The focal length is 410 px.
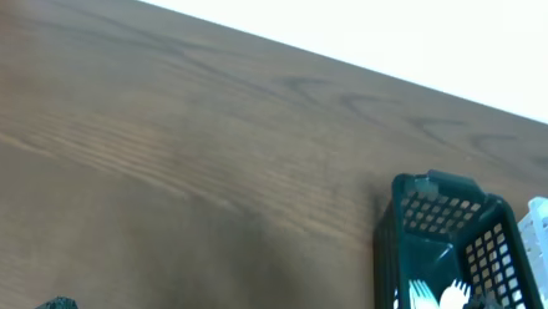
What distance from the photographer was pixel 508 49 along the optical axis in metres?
0.606

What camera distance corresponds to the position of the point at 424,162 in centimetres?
55.5

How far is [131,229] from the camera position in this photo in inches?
15.81

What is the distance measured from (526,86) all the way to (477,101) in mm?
71

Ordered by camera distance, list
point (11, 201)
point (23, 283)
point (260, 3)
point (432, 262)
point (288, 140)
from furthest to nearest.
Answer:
point (260, 3) → point (288, 140) → point (432, 262) → point (11, 201) → point (23, 283)

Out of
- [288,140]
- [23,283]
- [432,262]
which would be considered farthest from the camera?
[288,140]

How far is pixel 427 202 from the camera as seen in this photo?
16.57 inches

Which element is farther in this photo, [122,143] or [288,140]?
[288,140]

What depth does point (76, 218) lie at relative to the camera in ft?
1.301

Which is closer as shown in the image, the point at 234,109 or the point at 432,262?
the point at 432,262

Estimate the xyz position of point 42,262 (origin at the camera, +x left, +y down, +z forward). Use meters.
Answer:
(0.213, 0.099, 0.361)

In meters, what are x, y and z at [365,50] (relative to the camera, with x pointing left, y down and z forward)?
(-0.145, -0.164, 0.654)

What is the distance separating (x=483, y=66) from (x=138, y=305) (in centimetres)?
59.0

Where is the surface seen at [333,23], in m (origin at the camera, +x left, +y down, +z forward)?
(-0.090, -0.200, 0.633)

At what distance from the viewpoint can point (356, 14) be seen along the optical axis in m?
0.615

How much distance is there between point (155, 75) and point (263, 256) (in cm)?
30.3

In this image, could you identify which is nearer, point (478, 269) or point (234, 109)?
point (478, 269)

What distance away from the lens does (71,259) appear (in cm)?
36.9

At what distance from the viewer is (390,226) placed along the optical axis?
39.8 cm

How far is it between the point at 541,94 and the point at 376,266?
0.440 meters

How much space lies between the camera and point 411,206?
0.425m

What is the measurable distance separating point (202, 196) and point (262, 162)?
3.53 inches

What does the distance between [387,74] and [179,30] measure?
1.122 ft
